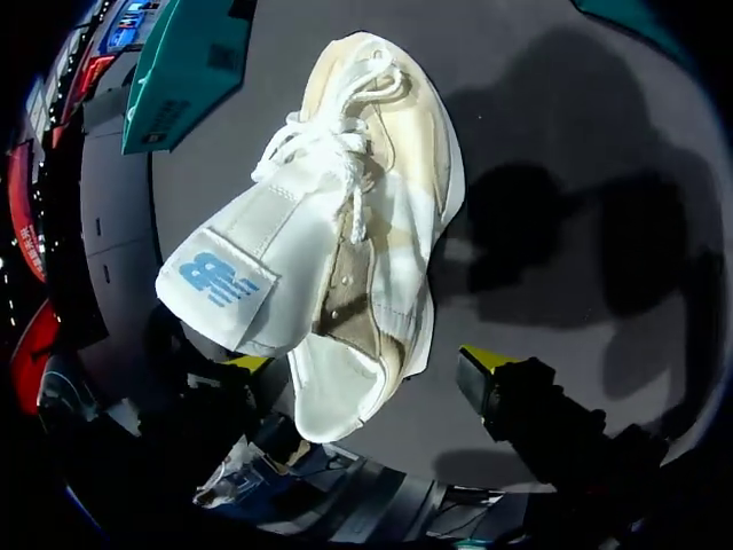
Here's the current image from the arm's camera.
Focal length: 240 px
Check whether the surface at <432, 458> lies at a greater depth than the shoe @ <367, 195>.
Yes
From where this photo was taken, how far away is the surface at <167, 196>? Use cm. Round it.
46 centimetres.
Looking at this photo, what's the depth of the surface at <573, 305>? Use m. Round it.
It's about 0.14 metres away.
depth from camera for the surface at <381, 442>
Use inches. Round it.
Approximately 12 inches.
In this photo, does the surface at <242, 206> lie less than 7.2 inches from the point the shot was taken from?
Yes
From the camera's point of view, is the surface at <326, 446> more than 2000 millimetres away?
No
